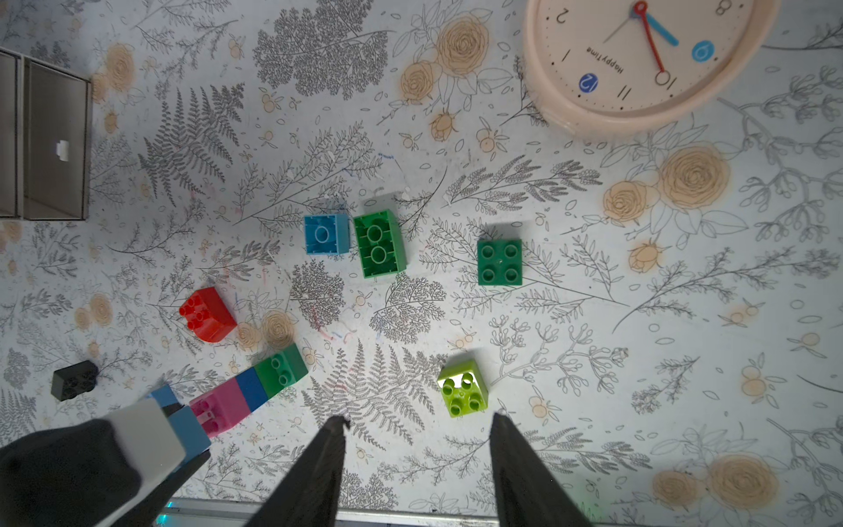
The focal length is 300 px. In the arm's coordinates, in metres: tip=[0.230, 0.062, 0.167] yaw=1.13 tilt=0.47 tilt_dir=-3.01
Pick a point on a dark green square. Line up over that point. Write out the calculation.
Dark green square: at (499, 262)
Spot straight below the gripper: (468, 314)
Offset right in the image ≈ 0.023 m
Offset up in the image ≈ 0.042 m
Image right, in the arm's axes = (cos(yaw), sin(yaw)) = (cos(1.13), sin(1.13)) = (0.427, 0.904)
Image up, in the arm's axes = (-sin(yaw), cos(yaw)) = (-0.904, 0.427)
Move = offset right × image right + offset up × image up = 0.023 × (0.427, 0.904) + 0.042 × (-0.904, 0.427) = (-0.028, 0.039) m
Target = tip + move = (0.230, 0.062) + (-0.028, 0.039) = (0.202, 0.101) m
Distance to move = √((-0.028)² + 0.039²) = 0.048 m
Lined up before the move (within 0.02 m)? 0.048 ≥ 0.02, so no
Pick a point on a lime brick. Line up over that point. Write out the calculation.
Lime brick: at (462, 388)
Spot straight below the gripper: (468, 314)
Offset right in the image ≈ -0.002 m
Offset up in the image ≈ -0.050 m
Image right, in the arm's axes = (cos(yaw), sin(yaw)) = (cos(1.13), sin(1.13)) = (0.427, 0.904)
Image up, in the arm's axes = (-sin(yaw), cos(yaw)) = (-0.904, 0.427)
Move = offset right × image right + offset up × image up = -0.002 × (0.427, 0.904) + (-0.050) × (-0.904, 0.427) = (0.044, -0.023) m
Target = tip + move = (0.230, 0.062) + (0.044, -0.023) = (0.274, 0.039) m
Distance to move = √(0.044² + (-0.023)²) = 0.050 m
Lined up before the move (within 0.02 m)? 0.050 ≥ 0.02, so no
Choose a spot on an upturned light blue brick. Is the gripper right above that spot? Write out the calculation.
Upturned light blue brick: at (326, 233)
Spot straight below the gripper: (468, 314)
Offset right in the image ≈ -0.120 m
Offset up in the image ≈ 0.063 m
Image right, in the arm's axes = (cos(yaw), sin(yaw)) = (cos(1.13), sin(1.13)) = (0.427, 0.904)
Image up, in the arm's axes = (-sin(yaw), cos(yaw)) = (-0.904, 0.427)
Move = offset right × image right + offset up × image up = -0.120 × (0.427, 0.904) + 0.063 × (-0.904, 0.427) = (-0.108, -0.082) m
Target = tip + move = (0.230, 0.062) + (-0.108, -0.082) = (0.122, -0.020) m
Distance to move = √((-0.108)² + (-0.082)²) = 0.136 m
Lined up (within 0.02 m)? 0.136 ≥ 0.02, so no
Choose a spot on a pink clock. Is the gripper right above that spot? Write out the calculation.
Pink clock: at (638, 59)
Spot straight below the gripper: (468, 314)
Offset right in the image ≈ 0.100 m
Offset up in the image ≈ 0.157 m
Image right, in the arm's axes = (cos(yaw), sin(yaw)) = (cos(1.13), sin(1.13)) = (0.427, 0.904)
Image up, in the arm's axes = (-sin(yaw), cos(yaw)) = (-0.904, 0.427)
Move = offset right × image right + offset up × image up = 0.100 × (0.427, 0.904) + 0.157 × (-0.904, 0.427) = (-0.099, 0.157) m
Target = tip + move = (0.230, 0.062) + (-0.099, 0.157) = (0.131, 0.219) m
Distance to move = √((-0.099)² + 0.157²) = 0.186 m
Lined up (within 0.02 m)? 0.186 ≥ 0.02, so no
